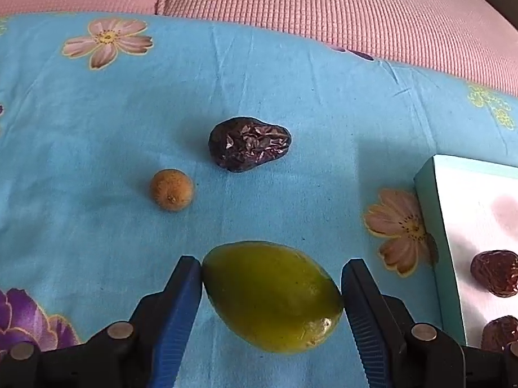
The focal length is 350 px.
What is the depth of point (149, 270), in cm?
18.3
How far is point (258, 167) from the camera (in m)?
0.24
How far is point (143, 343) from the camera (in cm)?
7.2
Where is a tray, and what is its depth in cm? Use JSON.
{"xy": [476, 207], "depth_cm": 25.4}
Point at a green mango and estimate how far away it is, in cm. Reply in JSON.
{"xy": [272, 293], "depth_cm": 10.4}
